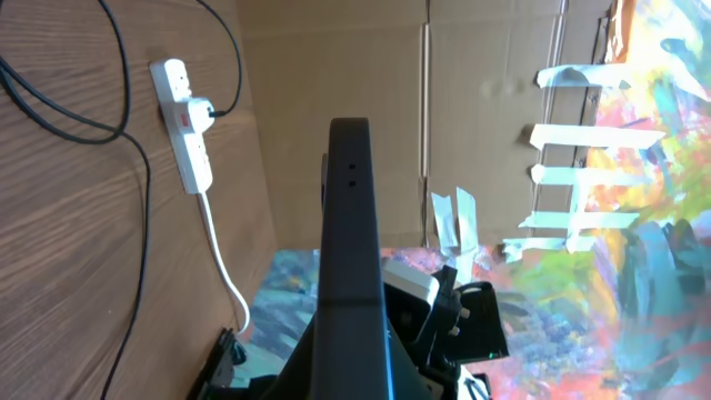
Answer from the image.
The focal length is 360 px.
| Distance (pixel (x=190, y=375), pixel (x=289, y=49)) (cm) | 72.6 |
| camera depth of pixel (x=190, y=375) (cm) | 58.0 |
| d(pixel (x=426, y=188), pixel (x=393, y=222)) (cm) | 13.8 |
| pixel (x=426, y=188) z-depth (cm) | 100.1 |
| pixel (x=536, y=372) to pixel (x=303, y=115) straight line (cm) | 116.6 |
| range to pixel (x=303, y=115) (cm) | 94.0 |
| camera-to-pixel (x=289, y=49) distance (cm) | 88.1 |
